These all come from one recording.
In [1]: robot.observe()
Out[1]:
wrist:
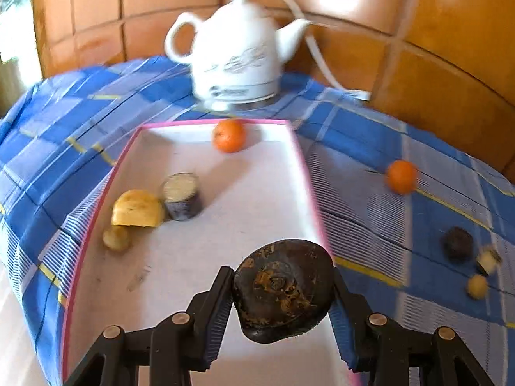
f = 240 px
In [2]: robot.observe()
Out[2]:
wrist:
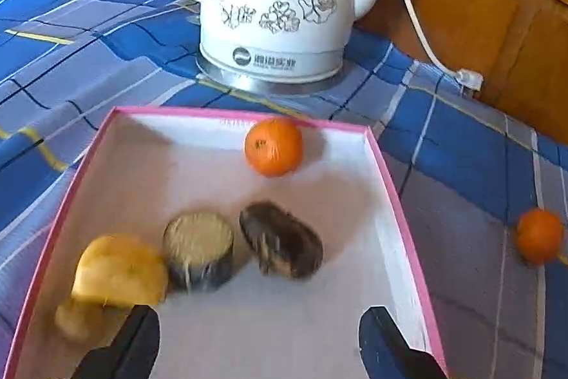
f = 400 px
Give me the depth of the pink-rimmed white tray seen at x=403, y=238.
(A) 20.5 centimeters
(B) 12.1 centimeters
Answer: A
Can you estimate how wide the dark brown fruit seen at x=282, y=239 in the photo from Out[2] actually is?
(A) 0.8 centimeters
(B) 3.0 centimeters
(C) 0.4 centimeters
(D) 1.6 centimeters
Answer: B
